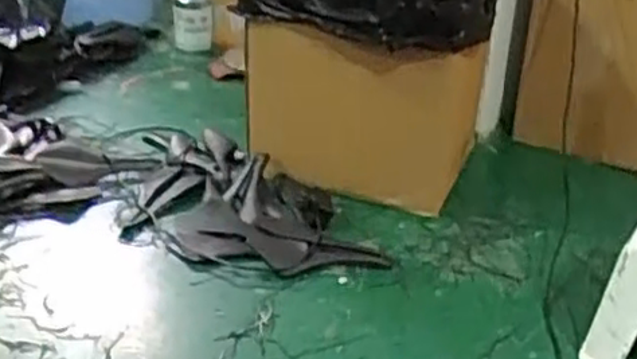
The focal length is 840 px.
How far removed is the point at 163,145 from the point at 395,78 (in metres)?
0.524

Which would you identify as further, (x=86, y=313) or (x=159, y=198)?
(x=159, y=198)

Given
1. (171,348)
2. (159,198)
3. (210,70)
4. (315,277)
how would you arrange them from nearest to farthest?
1. (171,348)
2. (315,277)
3. (159,198)
4. (210,70)

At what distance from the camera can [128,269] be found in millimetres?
1289

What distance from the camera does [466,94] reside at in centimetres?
146.3

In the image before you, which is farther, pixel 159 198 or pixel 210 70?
pixel 210 70

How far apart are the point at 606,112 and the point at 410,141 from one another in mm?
405

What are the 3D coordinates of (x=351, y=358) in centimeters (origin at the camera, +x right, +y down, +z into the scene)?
(4.4, 24.2, 113.5)

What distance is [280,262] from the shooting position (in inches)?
51.20

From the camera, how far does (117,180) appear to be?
147.9 cm

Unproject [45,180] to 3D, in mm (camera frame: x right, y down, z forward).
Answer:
(-465, 2, 1414)

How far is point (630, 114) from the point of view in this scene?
1.597 meters

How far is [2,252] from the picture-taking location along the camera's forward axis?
1.307 meters

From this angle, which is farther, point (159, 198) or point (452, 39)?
point (159, 198)

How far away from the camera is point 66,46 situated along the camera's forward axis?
5.930 ft

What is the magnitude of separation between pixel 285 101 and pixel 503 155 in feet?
1.628

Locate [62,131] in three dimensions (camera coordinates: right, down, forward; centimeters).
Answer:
(-46.8, -8.8, 152.5)

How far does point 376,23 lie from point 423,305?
0.424 m

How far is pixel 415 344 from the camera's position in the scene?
1170 millimetres

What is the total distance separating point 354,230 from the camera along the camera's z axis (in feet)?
4.557

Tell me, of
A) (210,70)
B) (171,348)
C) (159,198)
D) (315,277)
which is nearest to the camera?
(171,348)

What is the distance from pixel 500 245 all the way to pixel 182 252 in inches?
20.37

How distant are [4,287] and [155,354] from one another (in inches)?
10.91
